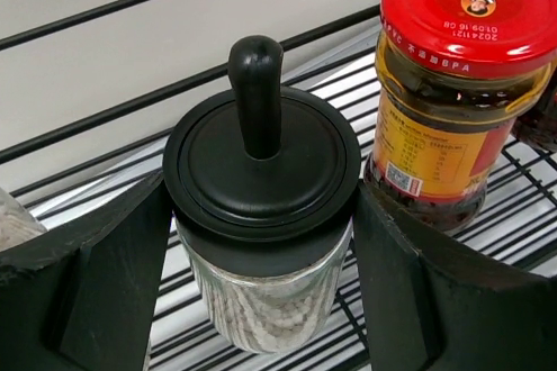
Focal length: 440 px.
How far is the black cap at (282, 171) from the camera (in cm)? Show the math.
Physical size ≈ 6.1 cm
Edge pixels: (194, 108), (349, 218)
Size in pixels = sqrt((349 - 194)^2 + (218 - 108)^2) = 190 px
Depth = focal length * physical size / size in pixels = 440 * 6.1 / 190 = 14.1 cm
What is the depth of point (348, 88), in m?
0.518
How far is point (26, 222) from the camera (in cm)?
13.3
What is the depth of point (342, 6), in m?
0.537
